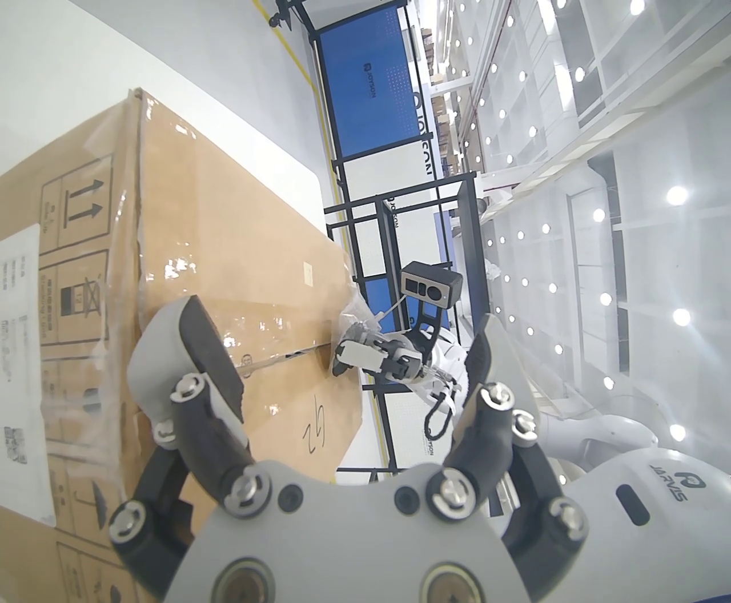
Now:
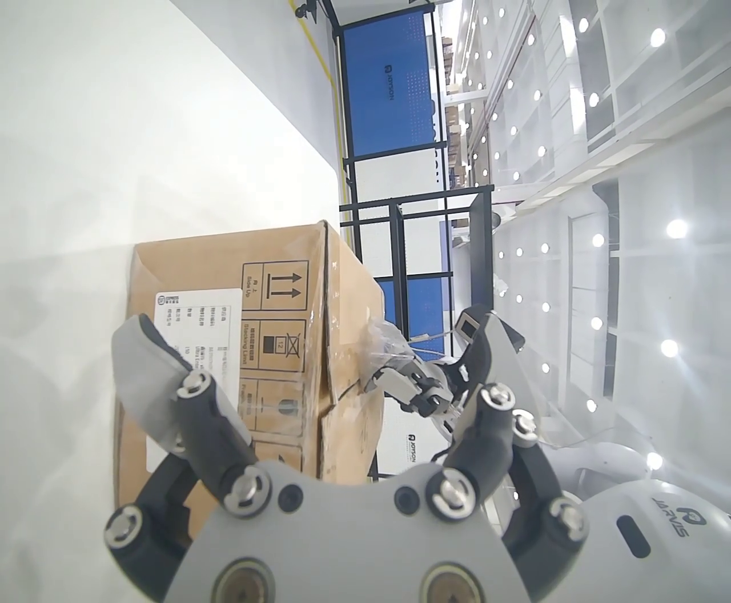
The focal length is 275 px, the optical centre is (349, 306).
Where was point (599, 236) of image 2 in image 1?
[600, 211]
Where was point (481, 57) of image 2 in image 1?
[462, 45]
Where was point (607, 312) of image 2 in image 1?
[615, 286]
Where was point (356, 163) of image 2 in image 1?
[345, 164]
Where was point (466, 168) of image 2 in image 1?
[458, 156]
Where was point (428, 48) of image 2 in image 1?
[405, 42]
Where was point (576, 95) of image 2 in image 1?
[561, 72]
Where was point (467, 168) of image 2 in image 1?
[459, 156]
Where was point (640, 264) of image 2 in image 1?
[644, 235]
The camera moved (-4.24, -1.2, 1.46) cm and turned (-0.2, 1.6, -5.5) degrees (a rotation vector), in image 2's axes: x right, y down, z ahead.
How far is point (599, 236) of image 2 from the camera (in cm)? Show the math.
Same point in image 1: (600, 211)
Lens distortion: too large to triangulate
Depth: about 362.5 cm
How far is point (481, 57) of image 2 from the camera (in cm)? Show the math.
Same point in image 1: (462, 45)
Lens distortion: too large to triangulate
Depth: about 408.5 cm
